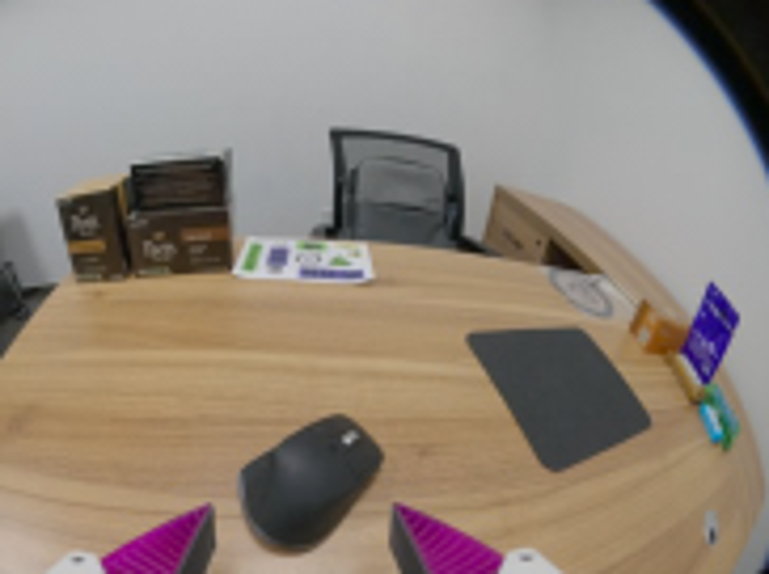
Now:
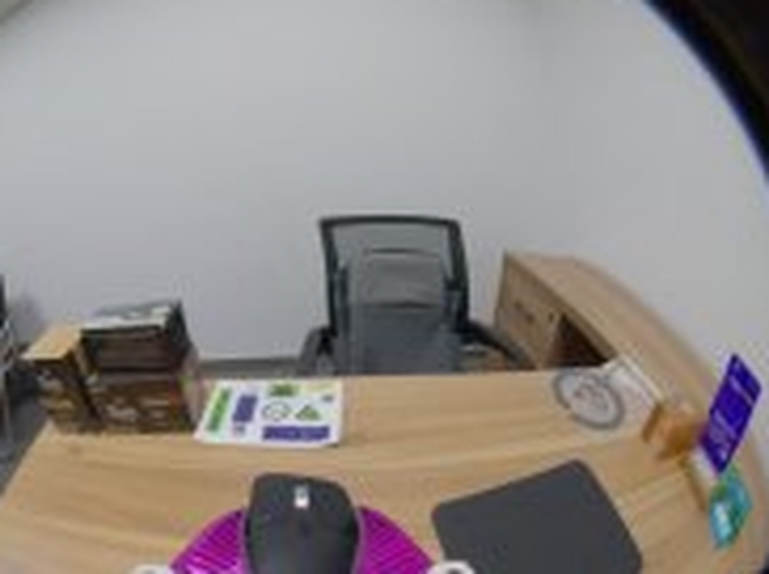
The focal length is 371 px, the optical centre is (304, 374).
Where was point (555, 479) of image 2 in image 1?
[563, 335]
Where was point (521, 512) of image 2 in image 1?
[540, 351]
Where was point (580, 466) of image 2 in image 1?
[582, 333]
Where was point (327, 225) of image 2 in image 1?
[336, 135]
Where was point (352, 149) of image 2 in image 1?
[357, 80]
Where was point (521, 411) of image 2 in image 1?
[525, 286]
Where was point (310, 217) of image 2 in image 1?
[310, 137]
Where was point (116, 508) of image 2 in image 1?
[151, 332]
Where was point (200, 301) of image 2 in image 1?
hidden
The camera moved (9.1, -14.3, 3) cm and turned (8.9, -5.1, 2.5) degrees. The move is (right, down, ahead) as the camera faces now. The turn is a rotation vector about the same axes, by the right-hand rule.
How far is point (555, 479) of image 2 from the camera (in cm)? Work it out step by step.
Same point in image 1: (563, 335)
Lens distortion: too large to triangulate
Depth by eye ≈ 38.1 cm
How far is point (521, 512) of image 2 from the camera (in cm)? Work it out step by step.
Same point in image 1: (540, 351)
Lens distortion: too large to triangulate
Depth by eye ≈ 35.1 cm
